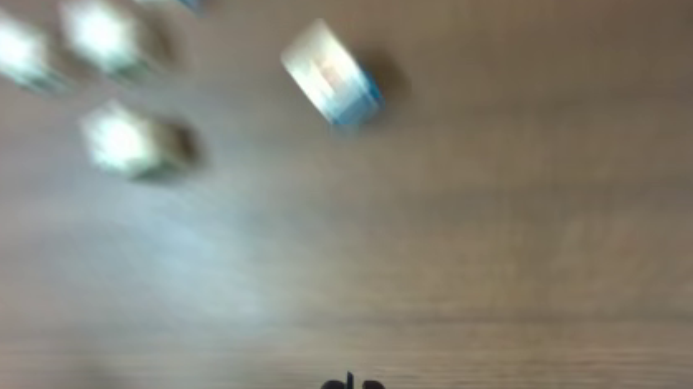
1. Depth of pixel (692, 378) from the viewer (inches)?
about 9.5 in
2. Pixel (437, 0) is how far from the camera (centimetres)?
about 30.5 cm
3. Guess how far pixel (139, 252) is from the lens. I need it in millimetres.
about 345 mm
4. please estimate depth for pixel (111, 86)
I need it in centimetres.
about 37.1 cm
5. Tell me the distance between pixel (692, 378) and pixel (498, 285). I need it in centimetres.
about 9.5 cm
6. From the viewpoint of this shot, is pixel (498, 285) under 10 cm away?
no
